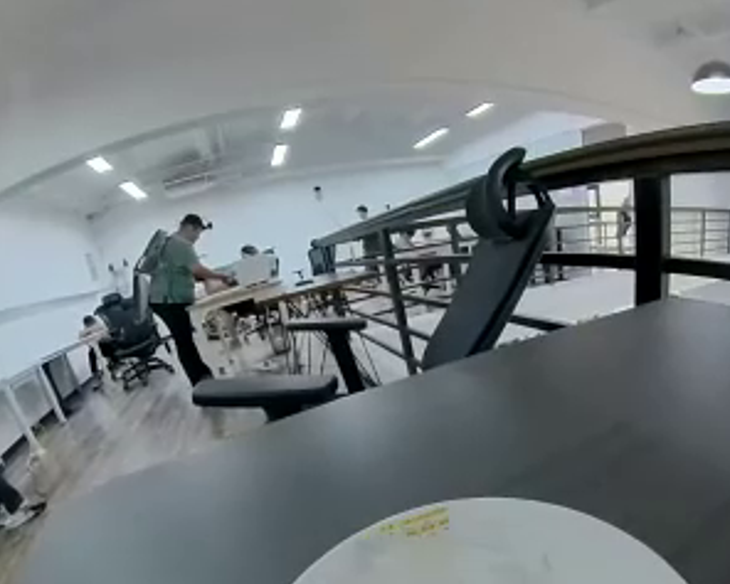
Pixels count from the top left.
From where this photo was taken, how far away is the surface at (104, 415)? 3.40 m
How much further from the lens than the surface at (213, 114) is the surface at (117, 383)? 1.74 m
Compute the depth of the surface at (240, 474) in camera coordinates. 0.24 m
How far from the camera would you say the surface at (141, 331) is? 4.44 m
Depth of the surface at (420, 171) from the viewer? 6.75 m
Distance from camera to the surface at (450, 151): does it exceed 13 m? Reply YES or NO. NO
